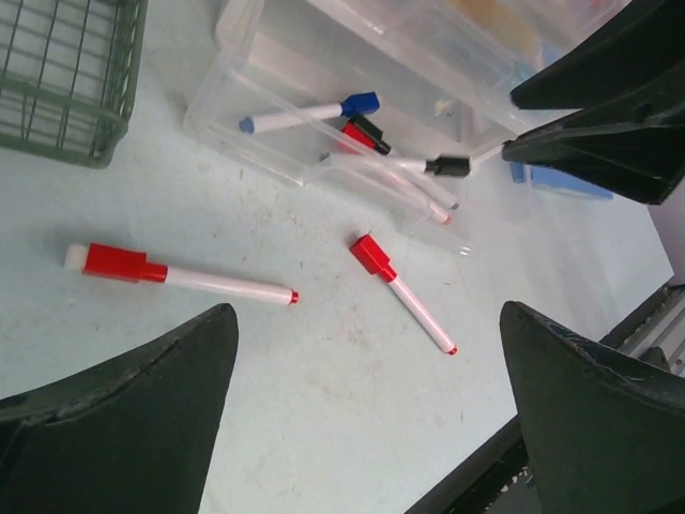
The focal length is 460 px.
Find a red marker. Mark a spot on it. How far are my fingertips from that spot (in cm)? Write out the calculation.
Where the fingertips would meet: at (366, 313), depth ≈ 14.9 cm
Red marker: at (106, 261), depth ≈ 20.0 cm
Ahead = object depth − fingertip depth = 20.0 − 14.9 = 5.1 cm
Right of the fingertips ≈ -11.4 cm
Down from the fingertips ≈ -1.6 cm
Straight-line distance = √(ahead² + right² + down²) = √(5.1² + (-11.4)² + (-1.6)²) = 12.6 cm
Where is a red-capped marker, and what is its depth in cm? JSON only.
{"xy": [367, 251], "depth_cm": 29.4}
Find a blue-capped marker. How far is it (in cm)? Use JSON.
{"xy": [361, 104], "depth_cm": 31.1}
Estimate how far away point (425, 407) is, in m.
0.303
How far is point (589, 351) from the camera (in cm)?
9.9
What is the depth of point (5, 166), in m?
0.197
